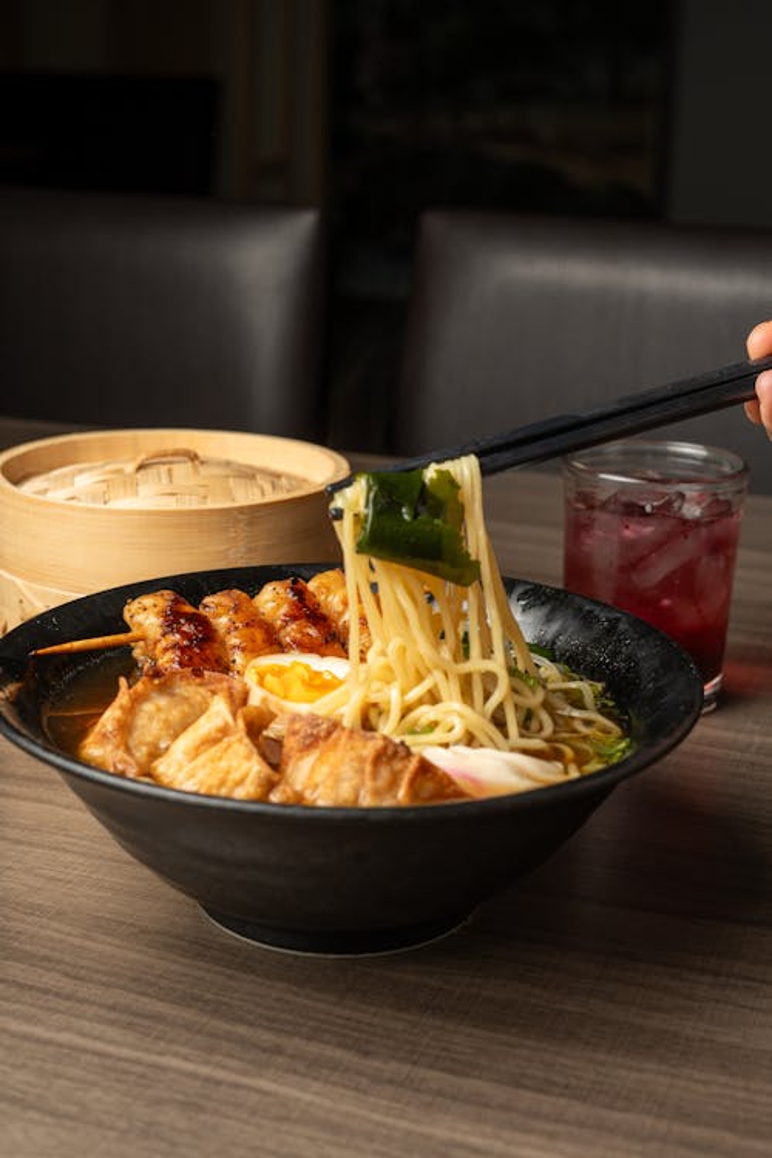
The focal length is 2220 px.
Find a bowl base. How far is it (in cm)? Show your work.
Location: (337, 937)
Opposite edges: (207, 916), (454, 931)
Apparent span = sqrt((454 - 207)^2 + (931 - 916)^2) = 247 px
Physical span ≈ 8.0 cm
Depth = focal length * physical span / apparent span = 2220 * 8.0 / 247 = 71.9 cm
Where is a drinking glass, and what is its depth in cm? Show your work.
Location: (660, 538)
Opposite edges: (616, 442), (715, 701)
Apparent span = sqrt((715 - 616)^2 + (701 - 442)^2) = 277 px
Physical span ≈ 11.3 cm
Depth = focal length * physical span / apparent span = 2220 * 11.3 / 277 = 90.6 cm
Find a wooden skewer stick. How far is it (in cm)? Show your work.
Location: (91, 644)
Opposite edges: (30, 653), (144, 636)
Apparent span = sqrt((144 - 30)^2 + (653 - 636)^2) = 115 px
Physical span ≈ 4.1 cm
Depth = focal length * physical span / apparent span = 2220 * 4.1 / 115 = 79.1 cm
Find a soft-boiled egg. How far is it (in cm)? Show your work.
Location: (294, 680)
Opposite edges: (249, 684), (348, 672)
Apparent span = sqrt((348 - 249)^2 + (684 - 672)^2) = 100 px
Physical span ≈ 3.5 cm
Depth = focal length * physical span / apparent span = 2220 * 3.5 / 100 = 77.7 cm
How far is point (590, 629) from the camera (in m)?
0.80
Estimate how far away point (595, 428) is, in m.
0.80
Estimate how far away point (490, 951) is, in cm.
71.8
